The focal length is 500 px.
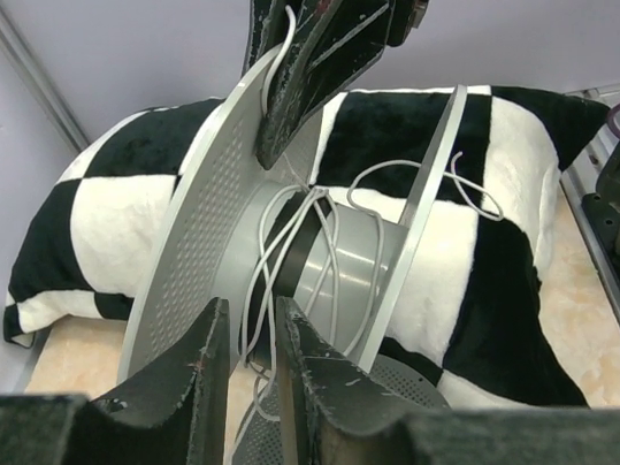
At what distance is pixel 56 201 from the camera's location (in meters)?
0.597

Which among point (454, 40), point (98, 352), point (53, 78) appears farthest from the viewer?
point (53, 78)

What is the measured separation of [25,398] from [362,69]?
20.4 centimetres

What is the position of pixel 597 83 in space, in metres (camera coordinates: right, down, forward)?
(0.409, -0.213, 0.764)

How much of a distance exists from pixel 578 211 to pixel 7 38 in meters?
0.820

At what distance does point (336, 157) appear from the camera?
49.0 centimetres

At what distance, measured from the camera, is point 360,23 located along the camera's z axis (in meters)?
0.193

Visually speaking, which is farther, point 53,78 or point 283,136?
point 53,78

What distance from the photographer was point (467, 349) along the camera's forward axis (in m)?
0.431

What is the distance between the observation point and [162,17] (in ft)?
2.323

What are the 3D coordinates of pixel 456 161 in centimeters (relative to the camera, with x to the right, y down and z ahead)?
(13.2, -6.4, 47.4)

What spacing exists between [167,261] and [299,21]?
0.297 ft

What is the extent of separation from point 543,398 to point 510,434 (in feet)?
1.504

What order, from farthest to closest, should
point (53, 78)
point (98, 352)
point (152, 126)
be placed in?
point (53, 78)
point (98, 352)
point (152, 126)

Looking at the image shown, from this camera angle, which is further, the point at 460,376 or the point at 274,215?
the point at 460,376

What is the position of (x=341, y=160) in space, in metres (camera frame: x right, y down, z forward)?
(0.028, -0.069, 0.487)

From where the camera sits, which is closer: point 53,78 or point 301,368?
point 301,368

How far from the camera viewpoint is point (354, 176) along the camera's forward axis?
47.5cm

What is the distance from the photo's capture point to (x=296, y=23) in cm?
16.9

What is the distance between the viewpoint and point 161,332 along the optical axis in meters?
0.165

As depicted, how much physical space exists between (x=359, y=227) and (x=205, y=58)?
0.634m

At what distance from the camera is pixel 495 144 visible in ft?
1.616
